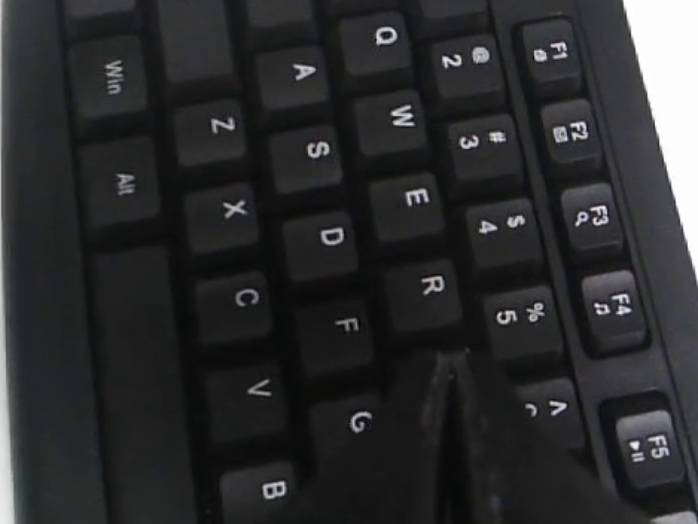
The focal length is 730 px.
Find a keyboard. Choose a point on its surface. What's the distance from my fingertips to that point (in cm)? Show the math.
Where the fingertips would meet: at (450, 444), depth ~ 12.0 cm
Keyboard: at (317, 145), depth ~ 15.6 cm
Forward = object depth - fingertip depth = 15.6 - 12.0 = 3.6 cm
Right of the fingertips ~ -2.8 cm
Down from the fingertips ~ -5.4 cm
Distance = sqrt(forward**2 + right**2 + down**2) = sqrt(3.6**2 + (-2.8)**2 + (-5.4)**2) = 7.1 cm
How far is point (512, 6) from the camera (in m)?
0.166
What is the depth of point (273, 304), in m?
0.149
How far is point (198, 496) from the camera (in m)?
0.141
